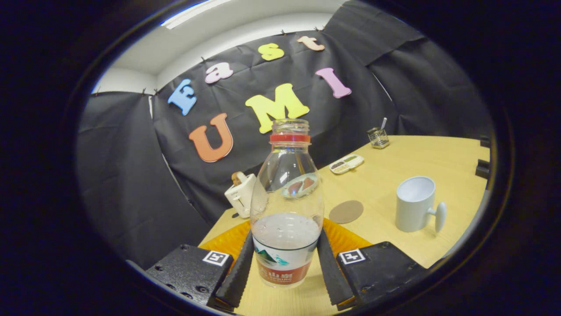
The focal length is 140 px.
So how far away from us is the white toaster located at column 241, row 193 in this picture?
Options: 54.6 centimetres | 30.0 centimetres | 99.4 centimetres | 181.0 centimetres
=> 54.6 centimetres
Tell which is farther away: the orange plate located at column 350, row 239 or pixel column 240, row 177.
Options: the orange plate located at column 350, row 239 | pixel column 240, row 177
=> pixel column 240, row 177
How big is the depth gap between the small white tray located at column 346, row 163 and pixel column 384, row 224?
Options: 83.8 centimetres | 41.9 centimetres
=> 41.9 centimetres
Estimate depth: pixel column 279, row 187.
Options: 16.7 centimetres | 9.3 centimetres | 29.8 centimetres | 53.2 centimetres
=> 9.3 centimetres
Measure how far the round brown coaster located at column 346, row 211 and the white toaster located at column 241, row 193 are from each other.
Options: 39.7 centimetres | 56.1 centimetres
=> 39.7 centimetres
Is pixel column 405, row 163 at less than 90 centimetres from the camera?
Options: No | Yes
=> Yes
